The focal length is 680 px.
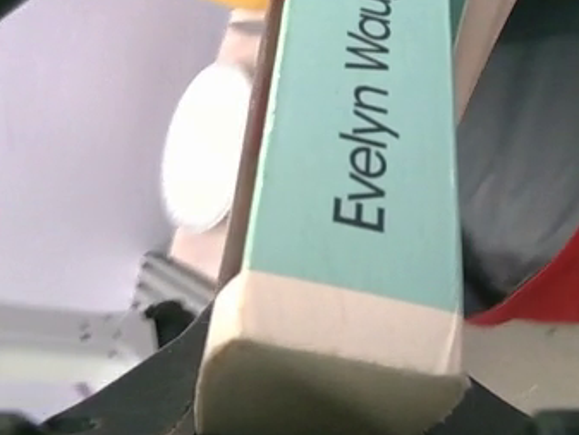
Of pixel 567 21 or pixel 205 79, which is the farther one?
pixel 205 79

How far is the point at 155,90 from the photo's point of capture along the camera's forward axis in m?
0.92

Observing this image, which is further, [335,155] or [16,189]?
[16,189]

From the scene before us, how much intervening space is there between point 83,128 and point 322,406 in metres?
0.87

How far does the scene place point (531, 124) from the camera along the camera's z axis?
1.531 feet

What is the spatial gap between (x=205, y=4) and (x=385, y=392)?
93.0cm

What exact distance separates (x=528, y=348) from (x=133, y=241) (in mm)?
892

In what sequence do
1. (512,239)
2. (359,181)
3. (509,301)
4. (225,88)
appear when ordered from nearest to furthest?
(359,181) < (509,301) < (512,239) < (225,88)

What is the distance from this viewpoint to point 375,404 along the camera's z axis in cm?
6.2

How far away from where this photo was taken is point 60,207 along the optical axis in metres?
0.89

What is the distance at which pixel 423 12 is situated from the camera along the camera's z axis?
0.08 m

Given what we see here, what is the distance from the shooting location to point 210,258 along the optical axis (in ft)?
2.75

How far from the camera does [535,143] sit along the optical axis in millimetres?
463

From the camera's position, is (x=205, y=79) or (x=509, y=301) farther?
(x=205, y=79)

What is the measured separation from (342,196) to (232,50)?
83.4 cm

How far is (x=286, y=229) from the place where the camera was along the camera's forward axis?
2.37 inches

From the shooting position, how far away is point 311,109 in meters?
0.07

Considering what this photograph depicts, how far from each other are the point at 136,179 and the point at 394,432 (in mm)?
899

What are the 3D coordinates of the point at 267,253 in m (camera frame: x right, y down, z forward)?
(-0.002, 0.003, 0.059)

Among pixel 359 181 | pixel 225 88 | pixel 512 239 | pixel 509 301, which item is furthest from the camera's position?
pixel 225 88

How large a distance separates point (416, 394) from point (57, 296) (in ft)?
3.02

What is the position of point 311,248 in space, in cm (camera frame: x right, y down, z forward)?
(0.2, 0.3, 5.9)

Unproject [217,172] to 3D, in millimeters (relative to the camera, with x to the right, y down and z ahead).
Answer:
(-87, -54, 821)
